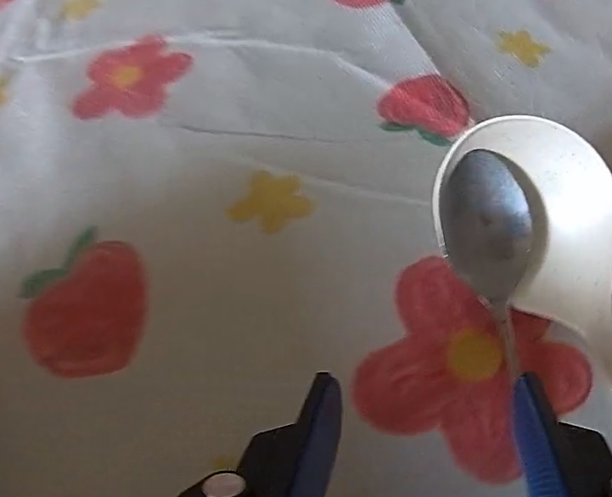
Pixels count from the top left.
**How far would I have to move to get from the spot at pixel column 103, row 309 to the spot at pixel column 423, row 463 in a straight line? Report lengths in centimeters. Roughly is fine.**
Approx. 11cm.

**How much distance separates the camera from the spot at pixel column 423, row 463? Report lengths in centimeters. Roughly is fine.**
Approx. 13cm.

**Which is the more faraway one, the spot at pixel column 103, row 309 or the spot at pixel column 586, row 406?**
The spot at pixel column 103, row 309.

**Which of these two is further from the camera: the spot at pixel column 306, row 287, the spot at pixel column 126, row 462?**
The spot at pixel column 306, row 287.

